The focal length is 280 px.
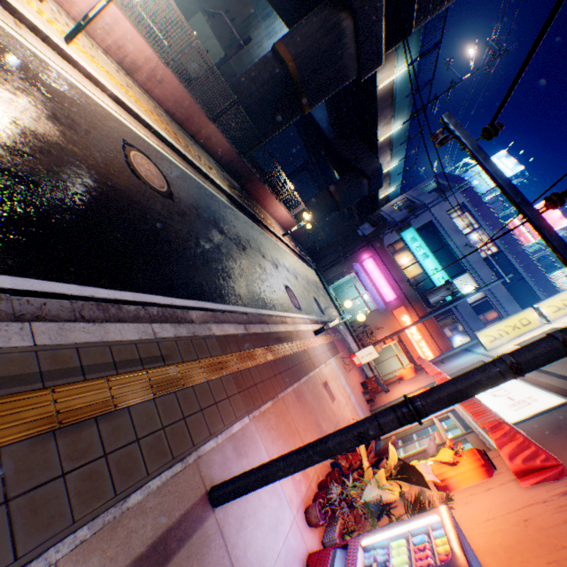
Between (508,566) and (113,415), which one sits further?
(508,566)

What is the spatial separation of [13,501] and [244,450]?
2.70 metres

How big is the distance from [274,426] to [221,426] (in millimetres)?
1538

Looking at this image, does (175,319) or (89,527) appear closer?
(89,527)

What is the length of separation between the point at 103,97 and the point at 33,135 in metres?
3.51

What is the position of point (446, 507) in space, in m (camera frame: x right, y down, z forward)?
(2.03, 2.79, 3.54)

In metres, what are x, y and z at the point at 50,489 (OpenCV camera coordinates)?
(-1.64, 1.45, 2.00)

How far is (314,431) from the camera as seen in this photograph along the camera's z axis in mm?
6555

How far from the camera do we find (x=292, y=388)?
678 cm

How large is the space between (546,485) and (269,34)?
26.1 metres

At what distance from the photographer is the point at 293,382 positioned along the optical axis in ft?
23.1

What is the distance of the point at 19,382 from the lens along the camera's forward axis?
216cm

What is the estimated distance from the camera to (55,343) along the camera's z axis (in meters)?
2.55

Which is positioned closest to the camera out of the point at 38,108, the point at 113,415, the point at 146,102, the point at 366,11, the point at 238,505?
the point at 113,415

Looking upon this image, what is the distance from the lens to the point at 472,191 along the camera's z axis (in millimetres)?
25609

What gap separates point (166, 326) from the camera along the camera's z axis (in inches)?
157

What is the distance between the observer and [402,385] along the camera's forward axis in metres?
14.8

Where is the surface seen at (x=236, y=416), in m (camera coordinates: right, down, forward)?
(-0.72, 2.01, 4.28)

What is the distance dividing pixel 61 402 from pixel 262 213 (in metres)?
15.4

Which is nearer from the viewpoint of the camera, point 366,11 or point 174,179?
point 174,179

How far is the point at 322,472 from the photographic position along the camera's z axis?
5.83 m

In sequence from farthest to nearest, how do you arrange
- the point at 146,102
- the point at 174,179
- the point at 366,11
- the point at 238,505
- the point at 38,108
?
the point at 366,11 → the point at 146,102 → the point at 174,179 → the point at 38,108 → the point at 238,505

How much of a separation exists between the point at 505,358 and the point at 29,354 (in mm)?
3994
